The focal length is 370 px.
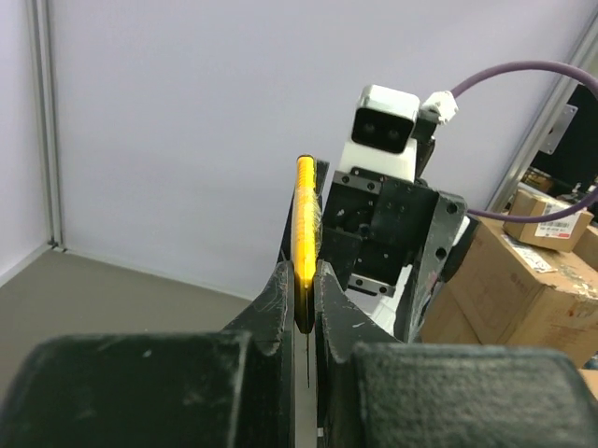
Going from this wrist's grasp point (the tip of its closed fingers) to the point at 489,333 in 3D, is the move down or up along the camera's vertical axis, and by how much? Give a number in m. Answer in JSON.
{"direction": "down", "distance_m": 0.192}

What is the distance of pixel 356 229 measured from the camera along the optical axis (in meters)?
0.290

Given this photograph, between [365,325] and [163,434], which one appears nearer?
[163,434]

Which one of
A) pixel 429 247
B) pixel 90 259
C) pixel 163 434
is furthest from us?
pixel 90 259

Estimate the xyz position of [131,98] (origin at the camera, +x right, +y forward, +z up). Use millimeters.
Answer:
(-371, 779, 272)

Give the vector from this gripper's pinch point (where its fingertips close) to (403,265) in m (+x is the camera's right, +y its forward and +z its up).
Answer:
(0.077, 0.137, -0.013)

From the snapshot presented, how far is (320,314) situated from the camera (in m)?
0.092

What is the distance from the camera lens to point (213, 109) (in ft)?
2.550

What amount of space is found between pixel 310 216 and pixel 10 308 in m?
0.863

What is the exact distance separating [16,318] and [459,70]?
1.009 metres

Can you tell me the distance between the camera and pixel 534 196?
0.700 m

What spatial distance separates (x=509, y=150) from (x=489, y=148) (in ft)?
0.146

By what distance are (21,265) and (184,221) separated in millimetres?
385

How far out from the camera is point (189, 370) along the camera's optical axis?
32mm

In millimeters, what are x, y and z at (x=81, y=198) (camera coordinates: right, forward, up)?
(-554, 903, 65)

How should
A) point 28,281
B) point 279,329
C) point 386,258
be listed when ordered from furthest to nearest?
point 28,281
point 386,258
point 279,329

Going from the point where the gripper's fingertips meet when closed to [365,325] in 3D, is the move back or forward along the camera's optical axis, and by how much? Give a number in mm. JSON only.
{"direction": "back", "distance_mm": 66}

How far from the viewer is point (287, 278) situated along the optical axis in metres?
0.121

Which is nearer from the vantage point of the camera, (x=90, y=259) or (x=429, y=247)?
(x=429, y=247)

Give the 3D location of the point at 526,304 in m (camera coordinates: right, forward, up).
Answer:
(0.385, 0.624, -0.139)

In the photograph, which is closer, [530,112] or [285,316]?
[285,316]

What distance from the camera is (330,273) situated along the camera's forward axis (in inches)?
5.09

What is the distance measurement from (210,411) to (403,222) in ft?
0.839

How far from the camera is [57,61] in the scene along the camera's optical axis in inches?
29.78

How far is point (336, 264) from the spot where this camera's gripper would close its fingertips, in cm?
14.5

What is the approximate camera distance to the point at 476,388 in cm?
3.1

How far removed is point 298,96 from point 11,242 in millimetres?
727
